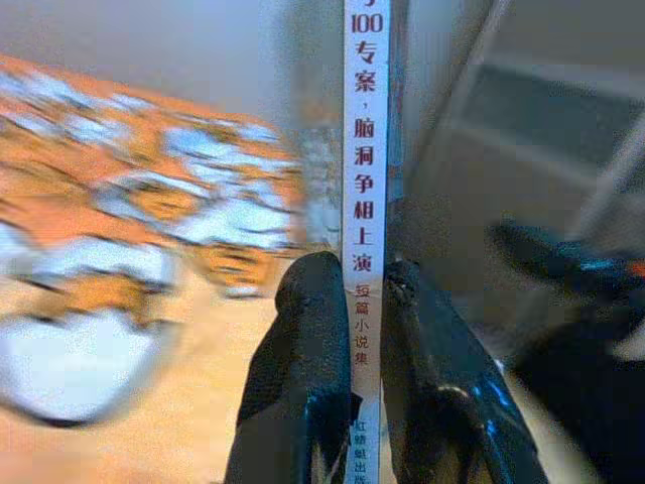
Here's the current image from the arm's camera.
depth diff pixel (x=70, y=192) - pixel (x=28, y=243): 11.9 centimeters
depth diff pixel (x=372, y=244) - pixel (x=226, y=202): -58.7 centimeters
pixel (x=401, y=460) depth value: 7.0 centimeters
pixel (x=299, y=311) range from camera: 7.6 centimeters
